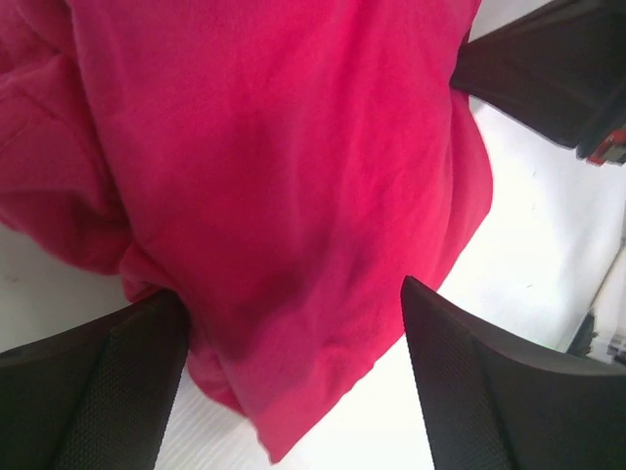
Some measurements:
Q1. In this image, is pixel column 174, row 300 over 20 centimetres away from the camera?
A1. No

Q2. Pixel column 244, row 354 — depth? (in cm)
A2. Around 13.5 centimetres

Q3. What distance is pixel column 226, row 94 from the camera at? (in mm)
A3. Around 114 millimetres

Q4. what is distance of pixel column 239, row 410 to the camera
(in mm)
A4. Around 156 millimetres

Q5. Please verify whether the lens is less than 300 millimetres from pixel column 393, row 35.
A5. Yes

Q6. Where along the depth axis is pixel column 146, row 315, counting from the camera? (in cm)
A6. Around 10.5 centimetres

